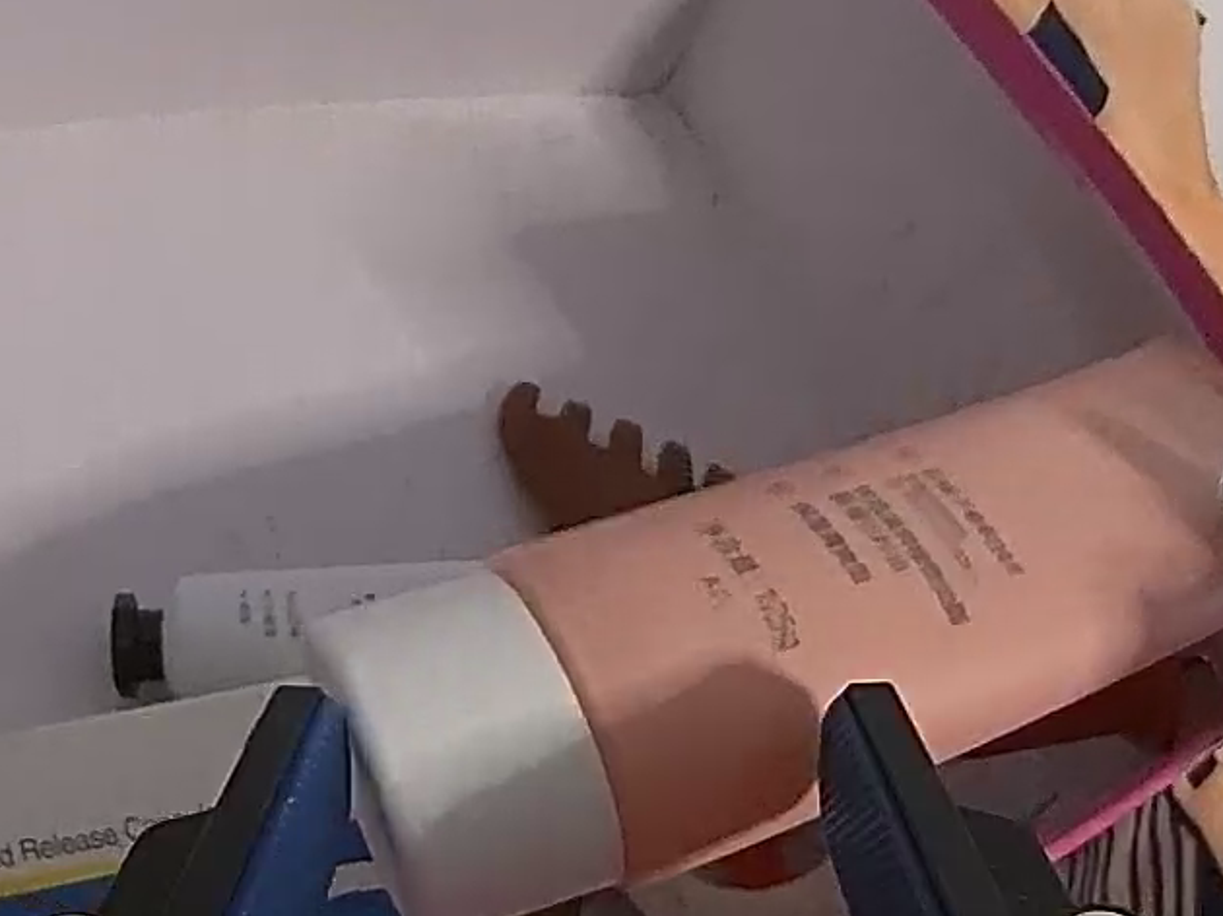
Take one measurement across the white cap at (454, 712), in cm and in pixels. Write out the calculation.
Physical span ~ 3.6 cm
Edges: (414, 590), (520, 912)
Apparent span = sqrt((520 - 414)**2 + (912 - 590)**2) = 339 px
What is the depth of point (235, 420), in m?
0.240
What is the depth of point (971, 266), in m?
0.263
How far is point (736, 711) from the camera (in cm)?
12.2
